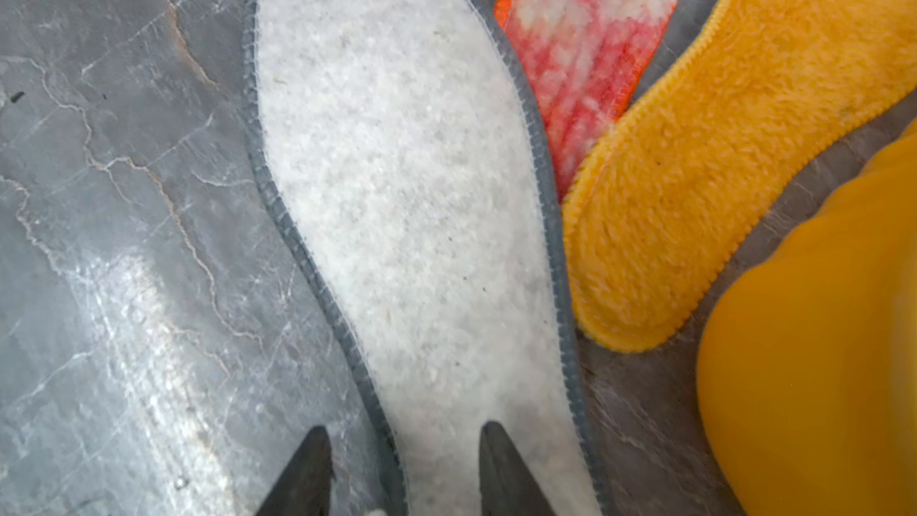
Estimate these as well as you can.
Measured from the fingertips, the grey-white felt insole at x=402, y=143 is 7.6 cm away.
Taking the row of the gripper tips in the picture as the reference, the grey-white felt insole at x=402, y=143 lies above it.
